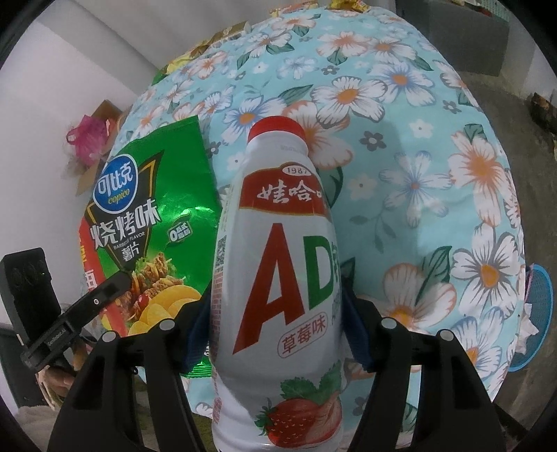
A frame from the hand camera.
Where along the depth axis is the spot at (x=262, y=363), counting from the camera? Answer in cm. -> Around 6.6 cm
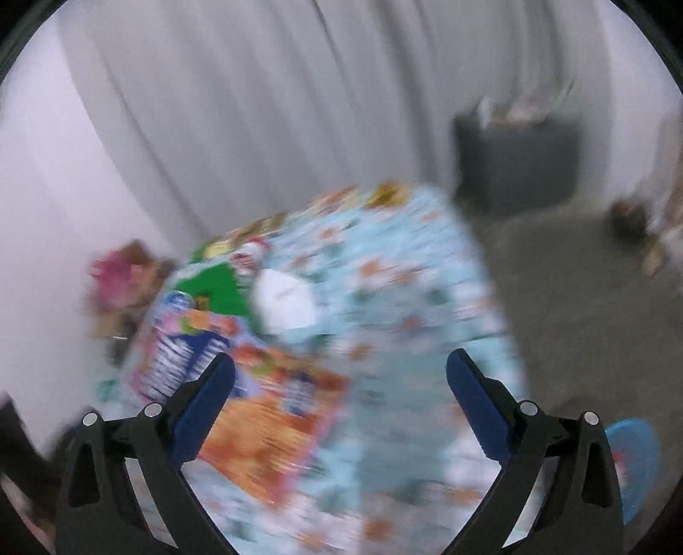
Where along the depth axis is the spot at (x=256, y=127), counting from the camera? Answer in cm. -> Around 86.2 cm
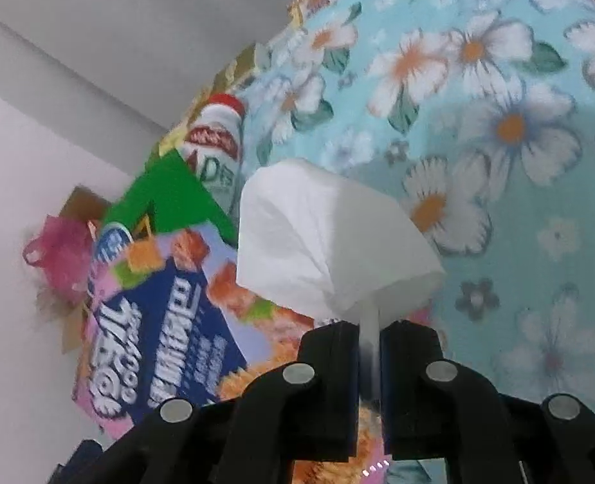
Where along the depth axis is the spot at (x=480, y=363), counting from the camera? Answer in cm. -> Around 13.5 cm
